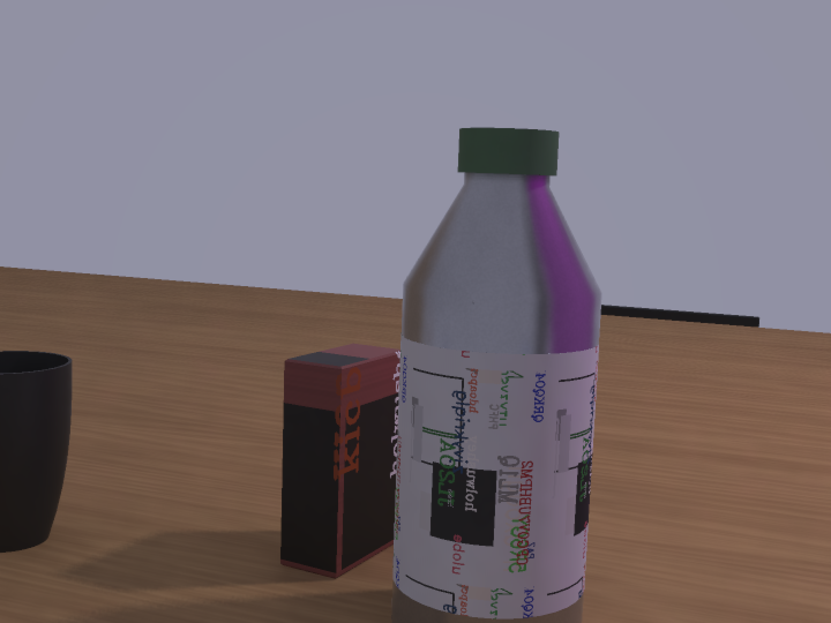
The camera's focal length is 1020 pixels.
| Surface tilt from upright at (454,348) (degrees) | 2 |
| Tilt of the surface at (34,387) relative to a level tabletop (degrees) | 90 |
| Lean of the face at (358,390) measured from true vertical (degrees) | 0 |
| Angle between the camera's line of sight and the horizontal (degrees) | 8 |
